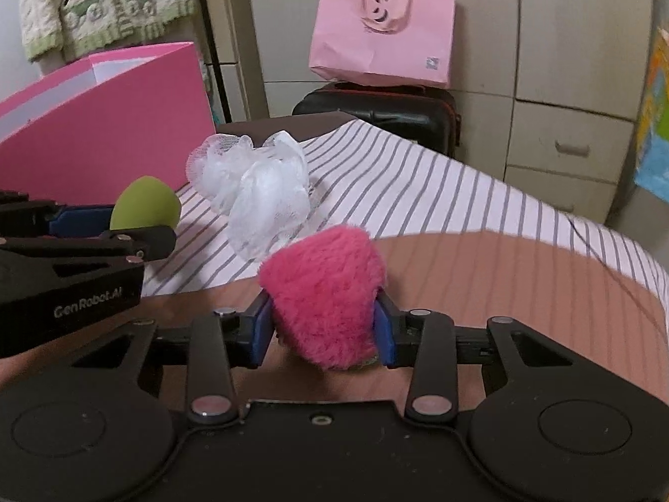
Which has the larger distance to the camera, the bed sheet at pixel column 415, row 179 or the hot-pink fluffy puff? Answer in a sentence.
It's the bed sheet.

I need the width of the hot-pink fluffy puff. Answer in a sentence.
That'd be about 1.7 in.

